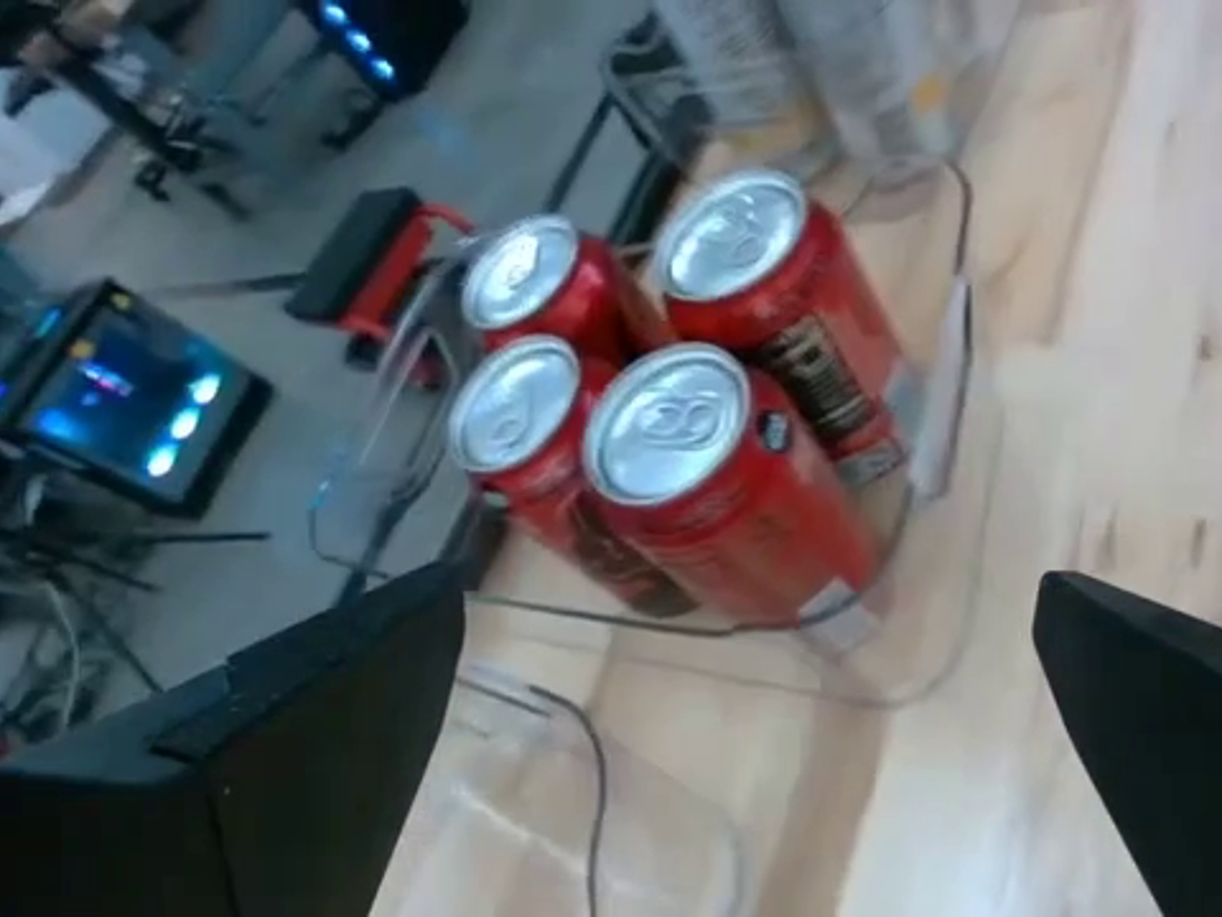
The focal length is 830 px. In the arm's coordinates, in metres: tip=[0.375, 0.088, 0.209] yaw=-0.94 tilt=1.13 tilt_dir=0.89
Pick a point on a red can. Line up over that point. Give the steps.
Red can: pixel (719, 487)
Where the gripper would land: below the image
Error right in the image ≈ -0.038 m
Error up in the image ≈ 0.086 m
Image right, in the arm's axes = (cos(yaw), sin(yaw)) = (cos(-0.94), sin(-0.94)) = (0.590, -0.808)
Image up, in the arm's axes = (-sin(yaw), cos(yaw)) = (0.808, 0.590)
Move = error right × image right + error up × image up = -0.038 × (0.590, -0.808) + 0.086 × (0.808, 0.590) = (0.047, 0.081) m
New position = tip + move = (0.375, 0.088) + (0.047, 0.081) = (0.422, 0.169) m
Distance to move = √(0.047² + 0.081²) = 0.094 m
Lined up before moving (within 0.02 m)? 0.094 ≥ 0.02, so no
